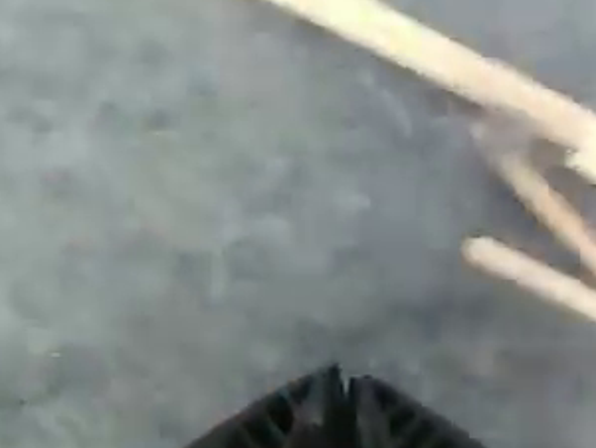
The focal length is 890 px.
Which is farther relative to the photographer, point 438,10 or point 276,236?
point 438,10

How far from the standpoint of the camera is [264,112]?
0.659ft

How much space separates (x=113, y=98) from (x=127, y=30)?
1.6 centimetres

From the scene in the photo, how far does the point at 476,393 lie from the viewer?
187 millimetres

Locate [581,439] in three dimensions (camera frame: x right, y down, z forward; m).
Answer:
(0.061, 0.047, 0.186)

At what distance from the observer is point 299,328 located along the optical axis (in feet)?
0.610

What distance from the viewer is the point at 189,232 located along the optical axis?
0.624 feet

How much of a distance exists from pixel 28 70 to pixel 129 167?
0.096 ft

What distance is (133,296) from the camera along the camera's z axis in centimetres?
18.5

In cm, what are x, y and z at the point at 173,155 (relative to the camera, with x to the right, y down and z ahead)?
(-2.6, -1.4, 19.5)

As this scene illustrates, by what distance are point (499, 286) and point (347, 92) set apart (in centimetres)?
5.6

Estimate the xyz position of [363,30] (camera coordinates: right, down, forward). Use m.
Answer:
(0.015, -0.044, 0.206)

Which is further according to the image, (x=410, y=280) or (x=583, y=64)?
(x=583, y=64)

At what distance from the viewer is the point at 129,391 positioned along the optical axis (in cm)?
17.8

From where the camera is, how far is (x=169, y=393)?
17.9 cm

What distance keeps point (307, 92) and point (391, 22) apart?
26mm

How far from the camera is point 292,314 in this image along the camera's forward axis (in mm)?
187

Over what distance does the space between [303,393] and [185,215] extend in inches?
2.79

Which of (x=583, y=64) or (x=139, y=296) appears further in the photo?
(x=583, y=64)

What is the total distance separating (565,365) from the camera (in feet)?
0.626

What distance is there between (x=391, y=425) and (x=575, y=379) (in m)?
0.083
